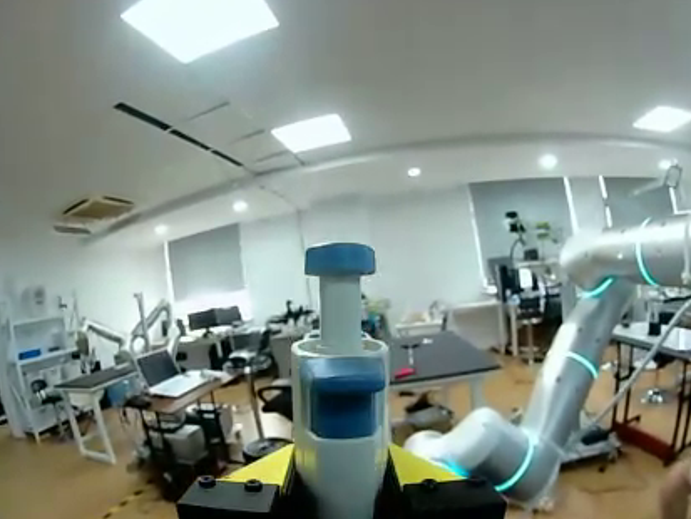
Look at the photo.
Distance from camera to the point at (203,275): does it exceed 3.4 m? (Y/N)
Y
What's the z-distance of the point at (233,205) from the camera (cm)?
462.3 cm
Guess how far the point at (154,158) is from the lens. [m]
2.792 m
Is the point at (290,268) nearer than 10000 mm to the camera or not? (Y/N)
Y
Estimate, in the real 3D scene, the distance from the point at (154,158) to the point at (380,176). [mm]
2681 mm
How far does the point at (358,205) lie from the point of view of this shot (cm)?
529.0 cm
